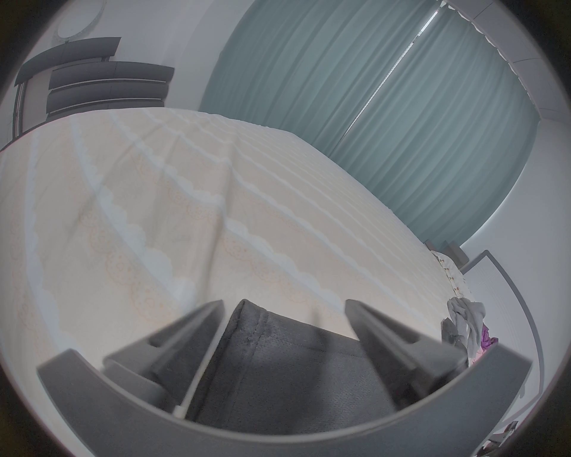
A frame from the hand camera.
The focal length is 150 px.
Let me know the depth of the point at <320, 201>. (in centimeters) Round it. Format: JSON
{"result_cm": 29}
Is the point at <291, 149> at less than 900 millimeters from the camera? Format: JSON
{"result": true}
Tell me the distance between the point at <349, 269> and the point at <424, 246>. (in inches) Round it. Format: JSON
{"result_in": 49}
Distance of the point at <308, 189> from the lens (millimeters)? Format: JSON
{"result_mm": 303}
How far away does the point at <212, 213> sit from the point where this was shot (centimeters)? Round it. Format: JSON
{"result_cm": 13}
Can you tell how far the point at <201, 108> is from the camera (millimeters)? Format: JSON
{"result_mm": 1416}
